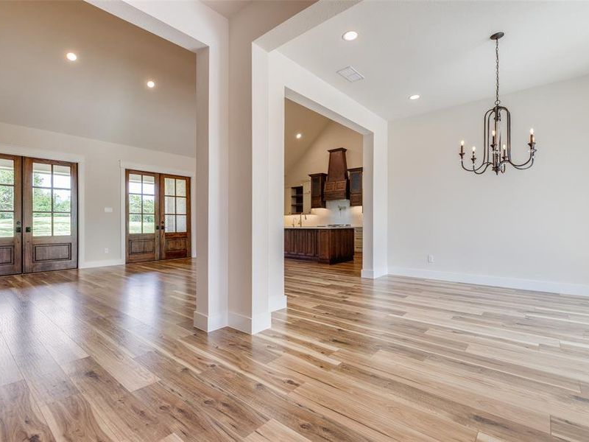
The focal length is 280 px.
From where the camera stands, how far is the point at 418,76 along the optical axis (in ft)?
12.1

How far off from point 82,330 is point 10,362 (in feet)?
1.91

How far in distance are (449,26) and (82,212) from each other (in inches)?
288

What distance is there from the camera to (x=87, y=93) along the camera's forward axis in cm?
547

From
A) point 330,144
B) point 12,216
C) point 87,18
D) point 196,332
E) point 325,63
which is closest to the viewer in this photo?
point 196,332

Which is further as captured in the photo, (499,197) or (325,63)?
(499,197)

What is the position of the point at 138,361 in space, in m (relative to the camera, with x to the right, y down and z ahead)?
(-1.09, 0.98, 2.02)

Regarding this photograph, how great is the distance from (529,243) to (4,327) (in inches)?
249

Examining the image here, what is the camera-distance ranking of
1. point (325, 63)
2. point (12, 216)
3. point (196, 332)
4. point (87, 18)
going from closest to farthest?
point (196, 332) → point (325, 63) → point (87, 18) → point (12, 216)

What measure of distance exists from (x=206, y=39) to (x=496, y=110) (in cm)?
338

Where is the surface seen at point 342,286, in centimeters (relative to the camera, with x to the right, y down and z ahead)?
(74, 99, 432)

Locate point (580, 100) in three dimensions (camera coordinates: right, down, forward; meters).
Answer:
(3.84, -1.62, 3.72)

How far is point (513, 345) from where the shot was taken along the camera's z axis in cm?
222

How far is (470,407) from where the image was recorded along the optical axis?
147cm

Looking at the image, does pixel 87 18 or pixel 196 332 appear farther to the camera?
pixel 87 18

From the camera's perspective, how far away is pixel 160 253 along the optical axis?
7648 mm

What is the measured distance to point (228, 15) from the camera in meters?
2.67

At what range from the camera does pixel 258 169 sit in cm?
256

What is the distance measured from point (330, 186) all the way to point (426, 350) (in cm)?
730

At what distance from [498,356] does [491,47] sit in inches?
122

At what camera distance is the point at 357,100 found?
4460 mm

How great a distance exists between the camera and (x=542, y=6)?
2431 mm

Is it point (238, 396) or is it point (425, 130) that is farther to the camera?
point (425, 130)
